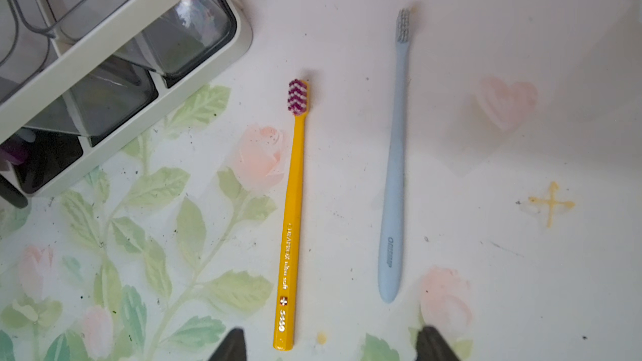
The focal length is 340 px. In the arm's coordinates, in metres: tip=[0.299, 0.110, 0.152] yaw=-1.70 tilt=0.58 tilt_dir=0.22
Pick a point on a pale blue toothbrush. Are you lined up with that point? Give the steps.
Pale blue toothbrush: pixel (392, 219)
Spot straight below the gripper: (378, 244)
Error right in the image ~ 0.009 m
Error up in the image ~ 0.016 m
Image right, in the arm's axes = (cos(yaw), sin(yaw)) = (cos(-1.70), sin(-1.70)) = (-0.129, -0.992)
Image up, in the arm's axes = (-sin(yaw), cos(yaw)) = (0.992, -0.129)
Move = error right * image right + error up * image up = 0.009 * (-0.129, -0.992) + 0.016 * (0.992, -0.129) = (0.015, -0.011) m
Goal = tip + move = (0.299, 0.110) + (0.015, -0.011) = (0.314, 0.099) m
Length of the move = sqrt(0.015**2 + (-0.011)**2) = 0.019 m
Lined up (within 0.02 m)? 0.019 < 0.02, so yes
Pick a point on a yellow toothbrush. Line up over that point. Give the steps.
Yellow toothbrush: pixel (284, 329)
Spot straight below the gripper: (378, 244)
Error right in the image ~ -0.064 m
Error up in the image ~ -0.057 m
Image right, in the arm's axes = (cos(yaw), sin(yaw)) = (cos(-1.70), sin(-1.70)) = (-0.129, -0.992)
Image up, in the arm's axes = (-sin(yaw), cos(yaw)) = (0.992, -0.129)
Move = error right * image right + error up * image up = -0.064 * (-0.129, -0.992) + (-0.057) * (0.992, -0.129) = (-0.048, 0.071) m
Goal = tip + move = (0.299, 0.110) + (-0.048, 0.071) = (0.251, 0.181) m
Length of the move = sqrt((-0.048)**2 + 0.071**2) = 0.086 m
Lined up already (within 0.02 m)? 0.086 >= 0.02, so no
